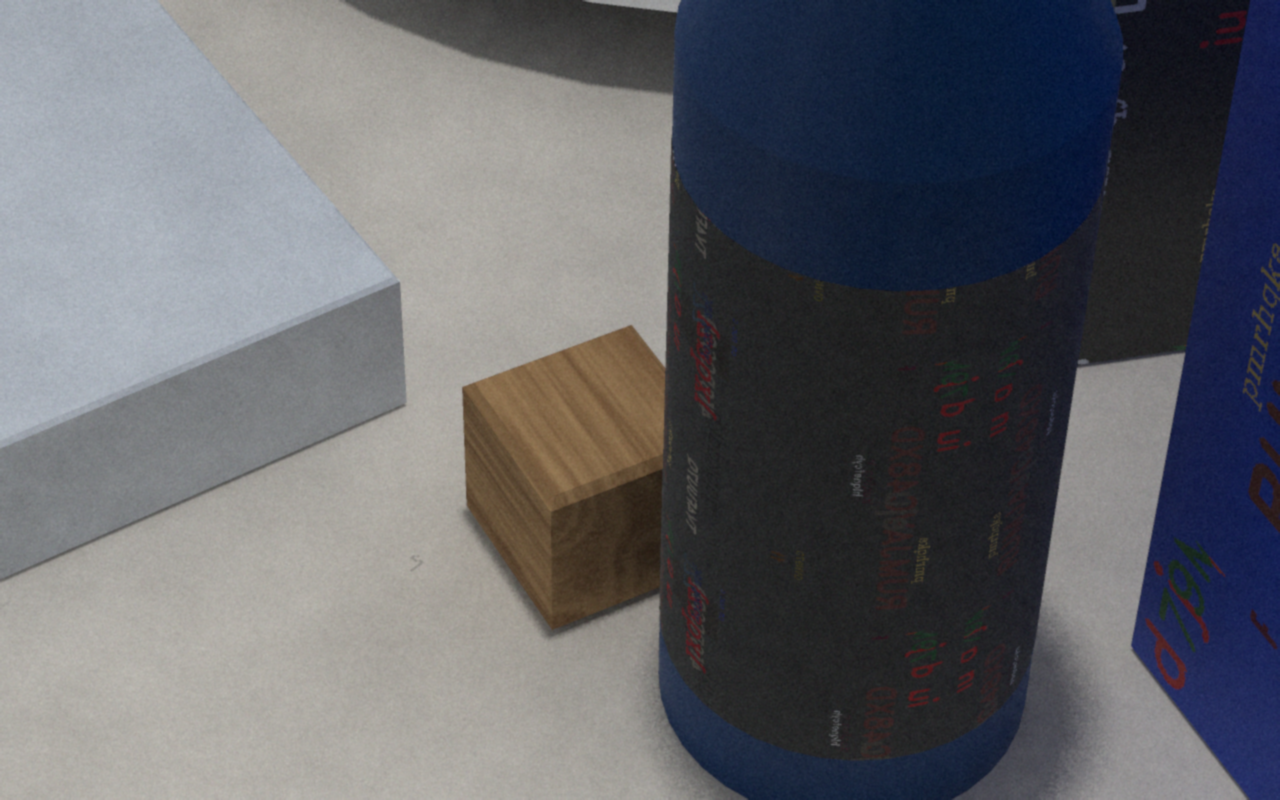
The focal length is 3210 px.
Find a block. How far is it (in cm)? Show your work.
Position in the image: (572, 472)
Opposite edges: (537, 359), (625, 600)
Size in pixels = sqrt((625 - 537)^2 + (600 - 359)^2) = 257 px
Physical size ≈ 4.0 cm
Depth = focal length * physical size / size in pixels = 3210 * 4.0 / 257 = 50.0 cm
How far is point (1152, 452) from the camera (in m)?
0.530
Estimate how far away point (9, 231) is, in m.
0.521
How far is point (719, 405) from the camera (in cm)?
42.7
